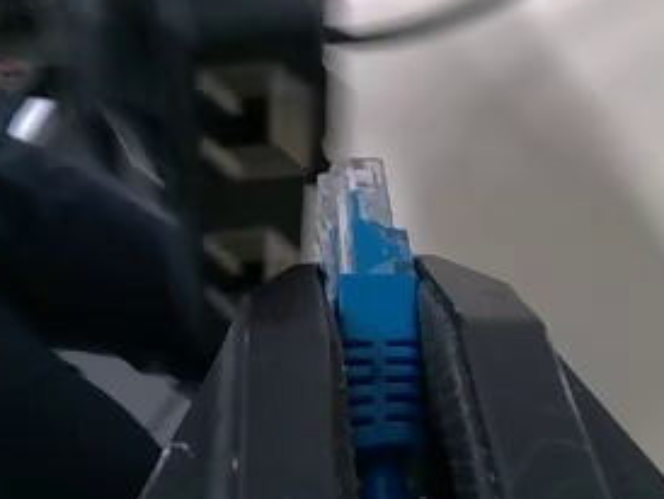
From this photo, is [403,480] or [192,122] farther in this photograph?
[192,122]

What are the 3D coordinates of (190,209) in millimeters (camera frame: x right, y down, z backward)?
(-21, -6, -138)

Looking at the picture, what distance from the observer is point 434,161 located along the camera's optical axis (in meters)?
0.28

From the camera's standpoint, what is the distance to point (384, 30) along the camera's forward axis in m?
0.33

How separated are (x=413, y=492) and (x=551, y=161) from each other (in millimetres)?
188

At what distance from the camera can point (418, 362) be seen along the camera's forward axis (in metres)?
0.09

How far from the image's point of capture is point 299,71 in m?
0.12

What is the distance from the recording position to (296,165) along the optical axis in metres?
0.13

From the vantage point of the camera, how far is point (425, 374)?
0.268 ft

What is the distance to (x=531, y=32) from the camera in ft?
0.95

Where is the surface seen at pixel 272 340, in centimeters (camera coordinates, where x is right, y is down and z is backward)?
(-0.5, 0.7, -7.7)

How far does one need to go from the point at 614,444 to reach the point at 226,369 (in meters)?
0.03

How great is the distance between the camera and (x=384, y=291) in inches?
3.46

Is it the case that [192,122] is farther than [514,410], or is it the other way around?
[192,122]

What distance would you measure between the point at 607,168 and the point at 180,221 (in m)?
0.14
